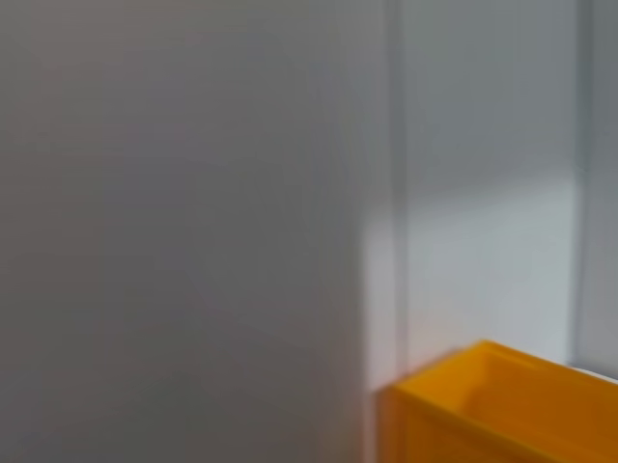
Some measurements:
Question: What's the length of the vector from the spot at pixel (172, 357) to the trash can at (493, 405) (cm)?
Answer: The real-world distance between the spot at pixel (172, 357) and the trash can at (493, 405) is approximately 33cm.

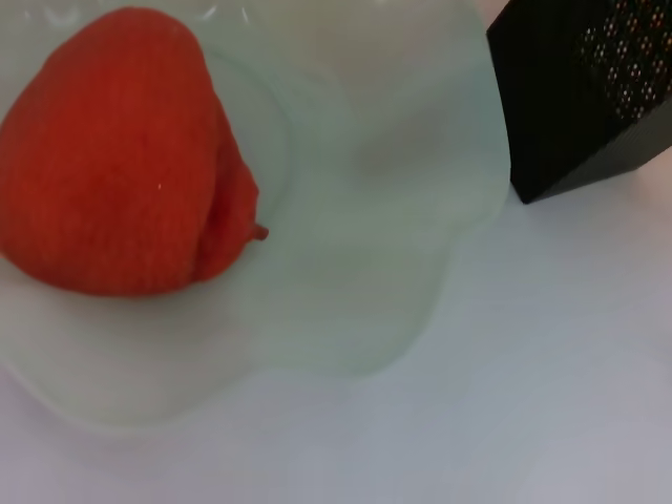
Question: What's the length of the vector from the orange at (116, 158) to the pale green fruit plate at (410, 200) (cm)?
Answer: The real-world distance between the orange at (116, 158) and the pale green fruit plate at (410, 200) is approximately 10cm.

